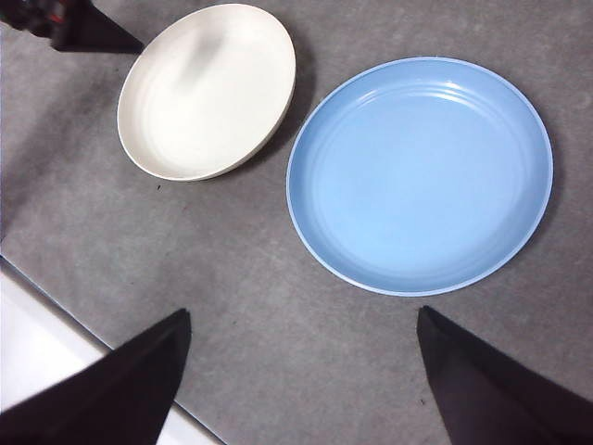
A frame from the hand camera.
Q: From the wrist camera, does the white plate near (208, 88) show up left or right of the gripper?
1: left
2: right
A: 1
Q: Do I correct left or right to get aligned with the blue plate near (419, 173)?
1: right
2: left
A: 1
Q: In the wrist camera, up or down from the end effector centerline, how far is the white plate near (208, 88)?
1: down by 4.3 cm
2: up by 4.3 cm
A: 2
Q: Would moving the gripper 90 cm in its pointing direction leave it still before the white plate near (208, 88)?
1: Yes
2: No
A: 2
